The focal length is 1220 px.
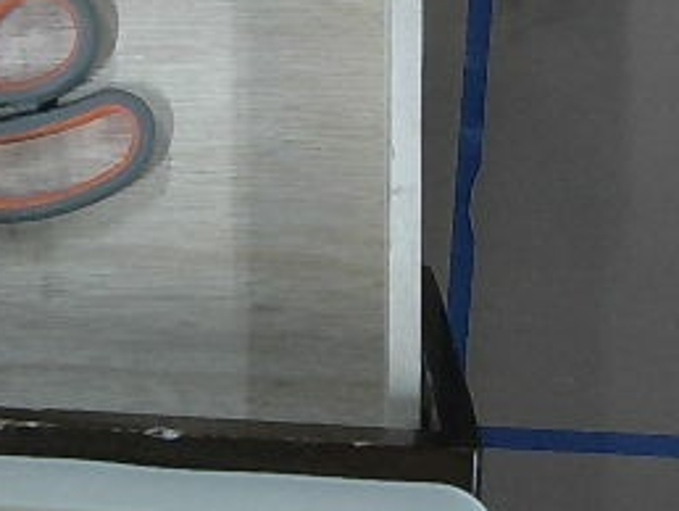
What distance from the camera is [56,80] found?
1.284 ft

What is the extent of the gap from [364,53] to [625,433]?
24.3 centimetres

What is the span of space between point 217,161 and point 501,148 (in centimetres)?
16.4

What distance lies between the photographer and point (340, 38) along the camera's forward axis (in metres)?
0.39

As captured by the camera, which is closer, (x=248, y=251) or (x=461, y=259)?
(x=248, y=251)

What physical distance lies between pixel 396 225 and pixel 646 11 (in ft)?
0.68

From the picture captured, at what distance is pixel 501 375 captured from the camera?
0.54m

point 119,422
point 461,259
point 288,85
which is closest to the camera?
point 119,422

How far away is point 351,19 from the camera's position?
384 millimetres

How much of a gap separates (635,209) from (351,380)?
179 millimetres

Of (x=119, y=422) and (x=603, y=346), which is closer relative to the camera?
(x=119, y=422)

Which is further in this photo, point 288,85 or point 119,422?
point 288,85

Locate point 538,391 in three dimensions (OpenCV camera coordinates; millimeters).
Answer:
(87, 59, 541)

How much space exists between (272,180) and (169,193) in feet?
0.11

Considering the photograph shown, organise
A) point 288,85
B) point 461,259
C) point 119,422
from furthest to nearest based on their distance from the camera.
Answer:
point 461,259 > point 288,85 > point 119,422

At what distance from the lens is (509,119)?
0.51m

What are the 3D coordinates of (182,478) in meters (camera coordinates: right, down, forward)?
(-0.040, 0.057, 0.322)

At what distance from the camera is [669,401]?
0.54m

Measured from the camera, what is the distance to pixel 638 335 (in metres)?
0.53

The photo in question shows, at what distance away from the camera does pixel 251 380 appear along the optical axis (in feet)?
1.34

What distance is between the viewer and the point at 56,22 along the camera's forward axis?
388mm

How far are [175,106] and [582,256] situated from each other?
213 mm

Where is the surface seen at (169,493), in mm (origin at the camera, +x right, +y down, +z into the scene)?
(-43, 60, 314)
